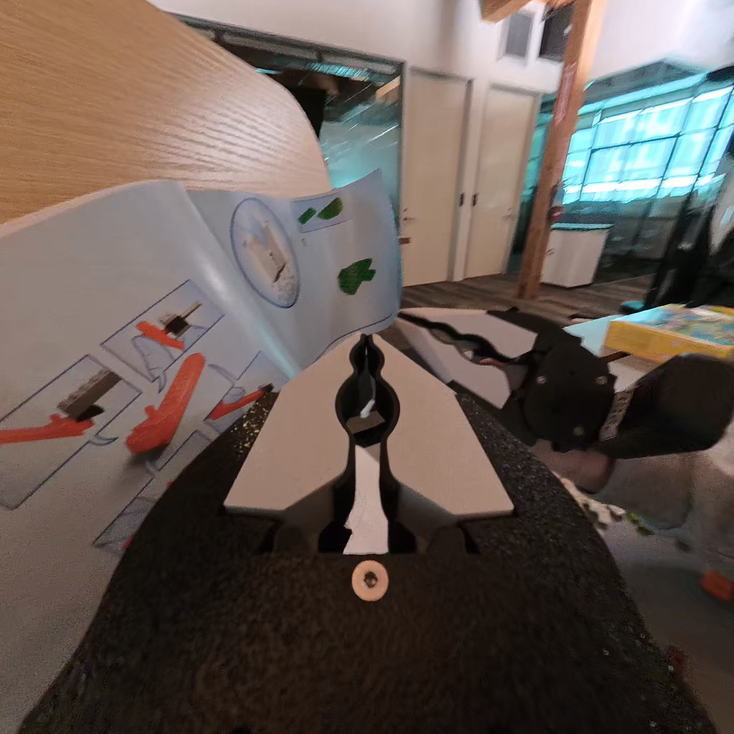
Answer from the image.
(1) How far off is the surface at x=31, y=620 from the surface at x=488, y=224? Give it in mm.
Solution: 5523 mm
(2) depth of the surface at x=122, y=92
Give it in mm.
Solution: 132 mm
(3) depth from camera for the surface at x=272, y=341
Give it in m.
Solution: 0.187 m
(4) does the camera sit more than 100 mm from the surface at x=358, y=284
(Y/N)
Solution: Y
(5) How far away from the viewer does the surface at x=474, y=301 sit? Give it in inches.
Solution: 148.5 in
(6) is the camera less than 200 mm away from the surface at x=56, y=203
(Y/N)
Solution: Y
